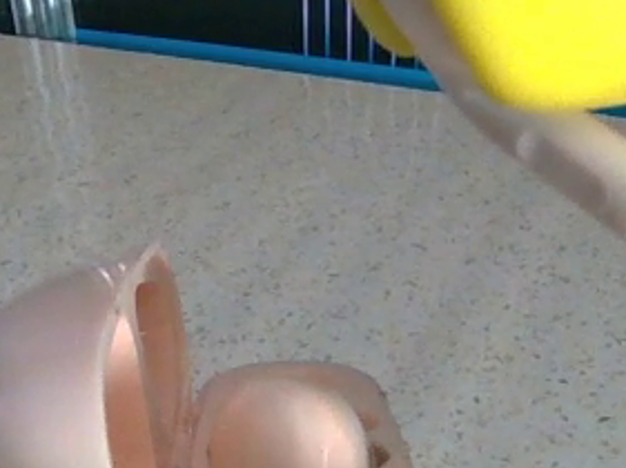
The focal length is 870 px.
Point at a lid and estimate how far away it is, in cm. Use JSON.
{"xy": [74, 377], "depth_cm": 6.1}
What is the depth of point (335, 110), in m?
0.565
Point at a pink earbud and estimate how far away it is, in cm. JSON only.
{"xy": [290, 466], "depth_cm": 6.4}
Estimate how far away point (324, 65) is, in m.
0.669
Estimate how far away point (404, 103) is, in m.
0.569
